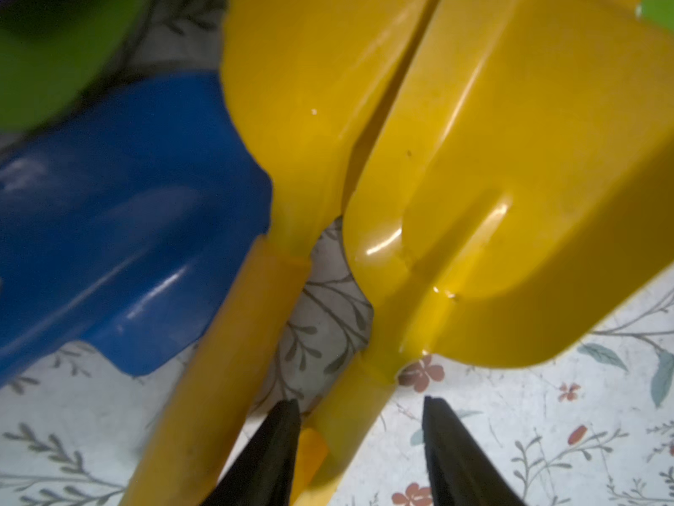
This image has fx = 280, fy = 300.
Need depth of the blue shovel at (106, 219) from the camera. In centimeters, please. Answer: 7.5 cm
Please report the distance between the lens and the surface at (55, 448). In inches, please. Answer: 3.9 in
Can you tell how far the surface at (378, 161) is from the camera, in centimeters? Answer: 6.8 cm
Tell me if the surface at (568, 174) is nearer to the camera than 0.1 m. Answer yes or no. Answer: Yes
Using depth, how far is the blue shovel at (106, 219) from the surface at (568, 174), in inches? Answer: 4.4 in
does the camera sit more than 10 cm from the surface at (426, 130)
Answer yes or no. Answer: No
